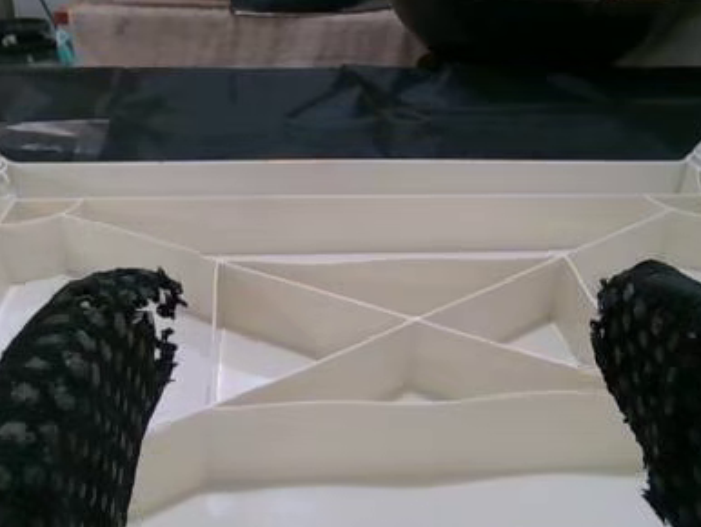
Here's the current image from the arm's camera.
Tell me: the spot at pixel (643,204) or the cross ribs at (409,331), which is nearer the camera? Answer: cross ribs at (409,331)
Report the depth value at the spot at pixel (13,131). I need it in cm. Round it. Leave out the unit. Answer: 56
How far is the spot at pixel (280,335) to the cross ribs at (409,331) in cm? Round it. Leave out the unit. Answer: 6
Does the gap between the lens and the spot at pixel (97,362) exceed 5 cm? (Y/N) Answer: Y
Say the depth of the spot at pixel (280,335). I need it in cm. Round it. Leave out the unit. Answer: 31
